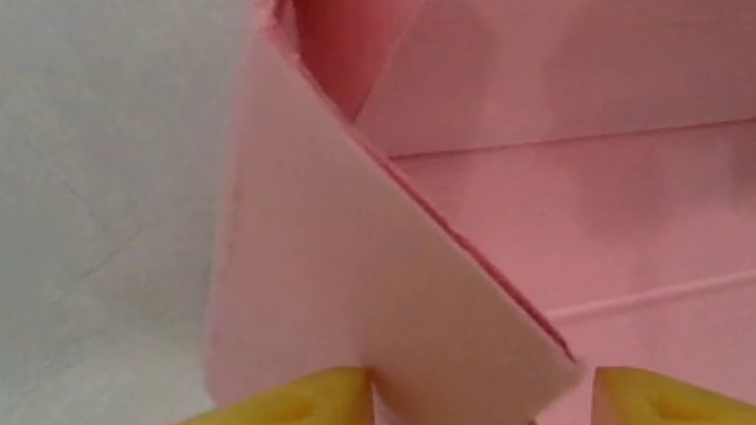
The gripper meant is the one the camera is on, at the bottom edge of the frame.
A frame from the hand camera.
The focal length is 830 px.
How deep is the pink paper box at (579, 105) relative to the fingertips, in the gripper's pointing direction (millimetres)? 90 millimetres.
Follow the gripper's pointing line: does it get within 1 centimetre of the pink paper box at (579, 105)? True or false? False.
